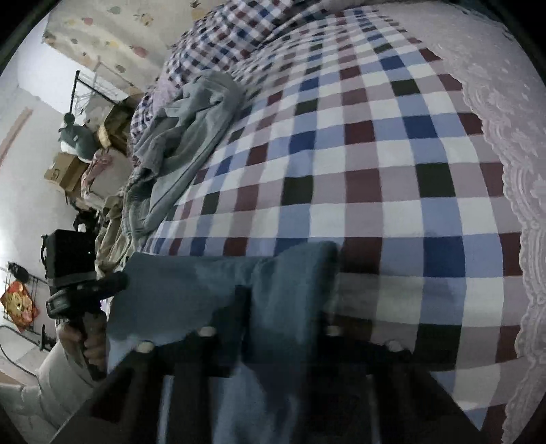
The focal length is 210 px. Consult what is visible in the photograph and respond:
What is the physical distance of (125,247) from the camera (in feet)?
1.33

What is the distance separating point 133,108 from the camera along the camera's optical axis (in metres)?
1.13

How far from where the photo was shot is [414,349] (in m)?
0.07

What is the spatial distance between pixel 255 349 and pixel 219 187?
16.3cm

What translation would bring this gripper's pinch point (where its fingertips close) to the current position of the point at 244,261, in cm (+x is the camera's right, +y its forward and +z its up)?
(-1.8, 1.0, 2.0)

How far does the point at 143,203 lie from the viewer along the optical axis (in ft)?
1.03

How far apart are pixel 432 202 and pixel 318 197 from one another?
0.251 feet

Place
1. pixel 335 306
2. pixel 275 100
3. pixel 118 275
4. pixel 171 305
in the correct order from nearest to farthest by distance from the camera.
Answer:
pixel 335 306
pixel 171 305
pixel 118 275
pixel 275 100

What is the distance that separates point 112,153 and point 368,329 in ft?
5.47

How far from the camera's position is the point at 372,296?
97 millimetres

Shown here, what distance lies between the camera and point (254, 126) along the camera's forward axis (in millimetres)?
219

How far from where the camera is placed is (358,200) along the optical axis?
123mm

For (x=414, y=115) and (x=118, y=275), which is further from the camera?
(x=118, y=275)

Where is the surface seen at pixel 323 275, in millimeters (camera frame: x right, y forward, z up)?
(26, 97, -18)

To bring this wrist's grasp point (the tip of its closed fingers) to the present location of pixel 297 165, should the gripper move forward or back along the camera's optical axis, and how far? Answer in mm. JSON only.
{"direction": "forward", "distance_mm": 30}

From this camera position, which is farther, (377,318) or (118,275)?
(118,275)

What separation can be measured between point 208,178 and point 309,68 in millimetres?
200

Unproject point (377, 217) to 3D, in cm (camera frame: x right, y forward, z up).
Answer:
(6.3, 11.1, 1.2)

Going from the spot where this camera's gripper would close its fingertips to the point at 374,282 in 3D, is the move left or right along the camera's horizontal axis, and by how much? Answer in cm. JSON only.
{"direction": "right", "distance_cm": 5.4}

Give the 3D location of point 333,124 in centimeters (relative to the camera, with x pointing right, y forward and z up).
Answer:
(5.3, 15.1, 9.3)

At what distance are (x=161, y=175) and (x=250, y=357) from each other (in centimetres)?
31.0

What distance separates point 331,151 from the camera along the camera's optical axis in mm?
145

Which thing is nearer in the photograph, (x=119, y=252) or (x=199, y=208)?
(x=199, y=208)

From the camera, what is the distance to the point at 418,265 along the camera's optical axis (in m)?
0.09

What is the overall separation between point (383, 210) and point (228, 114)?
0.774ft

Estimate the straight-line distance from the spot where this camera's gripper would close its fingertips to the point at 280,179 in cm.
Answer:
9.1

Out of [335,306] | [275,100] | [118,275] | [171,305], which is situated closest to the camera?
[335,306]
